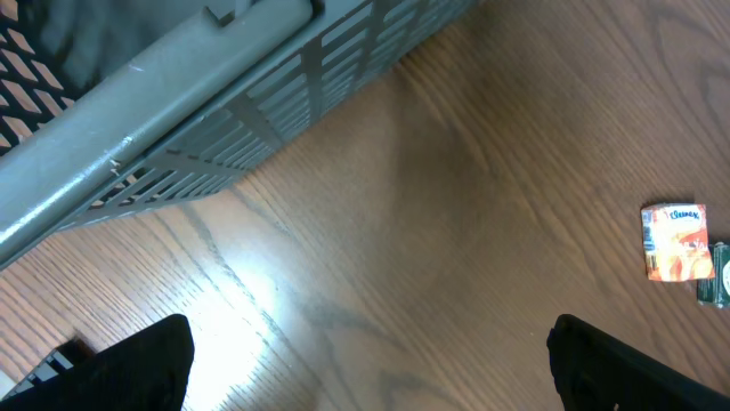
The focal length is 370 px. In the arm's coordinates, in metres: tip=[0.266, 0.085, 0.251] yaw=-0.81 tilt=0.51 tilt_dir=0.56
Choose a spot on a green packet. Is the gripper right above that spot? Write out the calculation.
Green packet: pixel (713, 296)
Where the gripper would land: (336, 253)
Offset right in the picture ~ 0.380 m
Offset up in the picture ~ -0.042 m
Picture right, in the arm's axes = (cos(yaw), sin(yaw)) = (cos(-0.81), sin(-0.81)) = (0.689, -0.724)
Picture up, in the arm's axes = (-sin(yaw), cos(yaw)) = (0.724, 0.689)
Move = offset right * picture right + offset up * picture up = 0.380 * (0.689, -0.724) + (-0.042) * (0.724, 0.689) = (0.231, -0.304) m
Target = tip + move = (0.266, 0.085) + (0.231, -0.304) = (0.497, -0.219) m
Distance to move = sqrt(0.231**2 + (-0.304)**2) = 0.382 m
Lined up (within 0.02 m)? 0.382 >= 0.02, so no
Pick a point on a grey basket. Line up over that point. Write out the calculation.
Grey basket: pixel (232, 85)
Where the gripper would land: (336, 253)
Offset right in the picture ~ -0.043 m
Offset up in the picture ~ 0.075 m
Picture right, in the arm's axes = (cos(yaw), sin(yaw)) = (cos(-0.81), sin(-0.81)) = (0.689, -0.724)
Picture up, in the arm's axes = (-sin(yaw), cos(yaw)) = (0.724, 0.689)
Move = offset right * picture right + offset up * picture up = -0.043 * (0.689, -0.724) + 0.075 * (0.724, 0.689) = (0.025, 0.083) m
Target = tip + move = (0.266, 0.085) + (0.025, 0.083) = (0.291, 0.168) m
Distance to move = sqrt(0.025**2 + 0.083**2) = 0.087 m
Lined up before the move (within 0.02 m)? 0.087 >= 0.02, so no
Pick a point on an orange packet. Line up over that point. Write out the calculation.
Orange packet: pixel (675, 222)
Where the gripper would land: (336, 253)
Offset right in the picture ~ 0.326 m
Offset up in the picture ~ 0.033 m
Picture right, in the arm's axes = (cos(yaw), sin(yaw)) = (cos(-0.81), sin(-0.81)) = (0.689, -0.724)
Picture up, in the arm's axes = (-sin(yaw), cos(yaw)) = (0.724, 0.689)
Move = offset right * picture right + offset up * picture up = 0.326 * (0.689, -0.724) + 0.033 * (0.724, 0.689) = (0.249, -0.213) m
Target = tip + move = (0.266, 0.085) + (0.249, -0.213) = (0.515, -0.128) m
Distance to move = sqrt(0.249**2 + (-0.213)**2) = 0.328 m
Lined up before the move (within 0.02 m)? 0.328 >= 0.02, so no
